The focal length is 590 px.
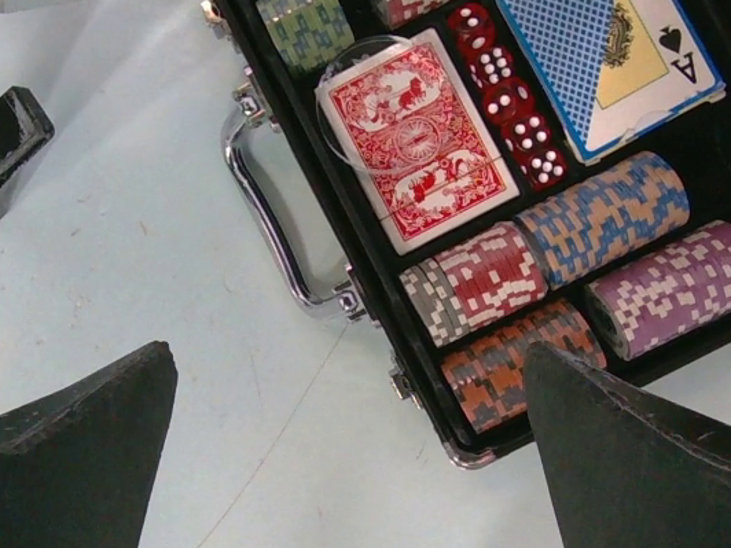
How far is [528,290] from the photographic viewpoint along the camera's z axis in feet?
0.870

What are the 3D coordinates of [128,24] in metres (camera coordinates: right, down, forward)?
(-0.126, -0.133, 0.312)

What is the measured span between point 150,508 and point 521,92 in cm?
28.6

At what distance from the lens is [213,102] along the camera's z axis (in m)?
0.311

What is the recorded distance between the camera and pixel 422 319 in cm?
26.9

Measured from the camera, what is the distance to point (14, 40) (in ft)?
1.026

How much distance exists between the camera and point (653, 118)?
0.270 metres

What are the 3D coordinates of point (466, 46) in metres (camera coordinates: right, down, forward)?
(0.048, -0.109, 0.286)

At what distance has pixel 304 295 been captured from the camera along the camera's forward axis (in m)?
0.302

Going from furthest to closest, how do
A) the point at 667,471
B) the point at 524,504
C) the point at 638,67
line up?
the point at 524,504
the point at 638,67
the point at 667,471

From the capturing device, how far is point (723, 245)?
0.863 feet

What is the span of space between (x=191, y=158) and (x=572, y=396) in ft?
0.822

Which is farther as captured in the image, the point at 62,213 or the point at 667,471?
the point at 62,213

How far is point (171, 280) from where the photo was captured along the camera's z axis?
31.1 cm

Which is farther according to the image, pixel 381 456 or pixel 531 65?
pixel 381 456

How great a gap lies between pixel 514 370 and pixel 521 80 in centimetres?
13.7

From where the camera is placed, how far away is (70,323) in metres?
0.312

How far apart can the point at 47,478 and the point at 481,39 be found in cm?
26.5

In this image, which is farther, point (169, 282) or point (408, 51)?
point (169, 282)

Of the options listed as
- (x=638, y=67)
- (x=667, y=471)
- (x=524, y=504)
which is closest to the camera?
(x=667, y=471)

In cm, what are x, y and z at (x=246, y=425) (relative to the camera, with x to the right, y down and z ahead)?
(-6.3, 8.0, 31.1)

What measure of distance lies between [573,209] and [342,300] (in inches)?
4.40

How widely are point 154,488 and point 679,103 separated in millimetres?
320
